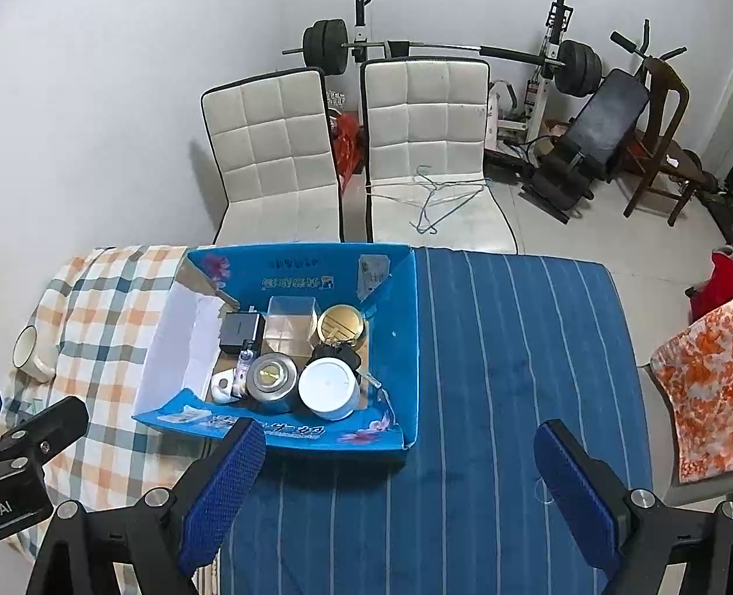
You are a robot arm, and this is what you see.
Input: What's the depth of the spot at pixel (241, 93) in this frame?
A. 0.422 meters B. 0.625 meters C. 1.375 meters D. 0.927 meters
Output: D
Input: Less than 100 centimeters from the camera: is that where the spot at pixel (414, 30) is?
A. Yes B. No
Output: B
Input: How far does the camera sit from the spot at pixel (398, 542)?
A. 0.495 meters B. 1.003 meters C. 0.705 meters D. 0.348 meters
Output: D
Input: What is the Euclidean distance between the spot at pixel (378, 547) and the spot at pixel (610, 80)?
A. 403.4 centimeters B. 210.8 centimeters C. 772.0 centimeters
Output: B
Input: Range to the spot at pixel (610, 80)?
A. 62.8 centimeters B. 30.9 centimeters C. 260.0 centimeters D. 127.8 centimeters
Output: D
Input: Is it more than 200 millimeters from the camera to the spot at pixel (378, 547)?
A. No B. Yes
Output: B
